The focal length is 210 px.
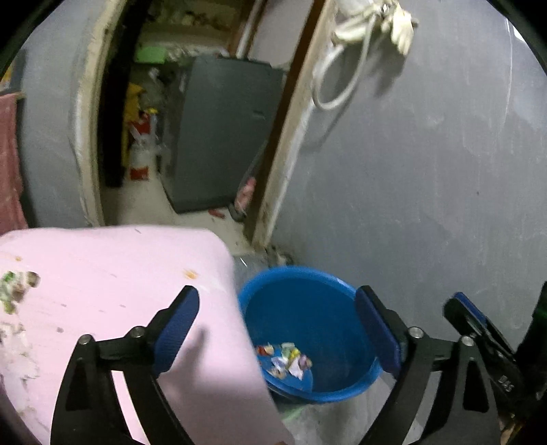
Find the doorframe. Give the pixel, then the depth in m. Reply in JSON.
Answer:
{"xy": [291, 137], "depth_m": 0.730}

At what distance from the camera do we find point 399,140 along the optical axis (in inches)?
19.95

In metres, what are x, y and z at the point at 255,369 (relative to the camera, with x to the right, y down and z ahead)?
(-0.017, 0.118, 0.150)

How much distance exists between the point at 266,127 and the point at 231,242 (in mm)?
639

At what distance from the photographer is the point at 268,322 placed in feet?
1.470

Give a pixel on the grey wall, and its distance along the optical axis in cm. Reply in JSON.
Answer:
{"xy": [427, 171], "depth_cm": 45.2}

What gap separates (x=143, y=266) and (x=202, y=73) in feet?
2.857

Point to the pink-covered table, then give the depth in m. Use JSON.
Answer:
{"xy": [120, 274], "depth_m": 0.172}

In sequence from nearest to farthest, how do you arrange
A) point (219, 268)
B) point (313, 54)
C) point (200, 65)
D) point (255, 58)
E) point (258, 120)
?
point (219, 268) → point (313, 54) → point (200, 65) → point (258, 120) → point (255, 58)

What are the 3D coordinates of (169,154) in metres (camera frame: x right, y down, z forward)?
(-0.581, -0.420, 1.001)

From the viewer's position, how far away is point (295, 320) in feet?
1.505

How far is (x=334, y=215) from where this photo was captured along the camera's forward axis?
0.768 metres

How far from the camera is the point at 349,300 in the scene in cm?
38.5

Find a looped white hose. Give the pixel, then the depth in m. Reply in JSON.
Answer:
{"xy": [342, 79], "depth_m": 0.590}

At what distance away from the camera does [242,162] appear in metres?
1.096

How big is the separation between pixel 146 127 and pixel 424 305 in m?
1.719

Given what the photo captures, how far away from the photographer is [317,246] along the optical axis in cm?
86.1

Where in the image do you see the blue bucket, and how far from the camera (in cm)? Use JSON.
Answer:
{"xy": [309, 283], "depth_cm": 40.7}

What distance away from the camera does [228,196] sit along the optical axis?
1195mm

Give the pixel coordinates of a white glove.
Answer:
(400,23)

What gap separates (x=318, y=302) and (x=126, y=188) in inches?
54.28

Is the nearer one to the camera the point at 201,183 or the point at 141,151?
the point at 201,183

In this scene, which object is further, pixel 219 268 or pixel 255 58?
pixel 255 58
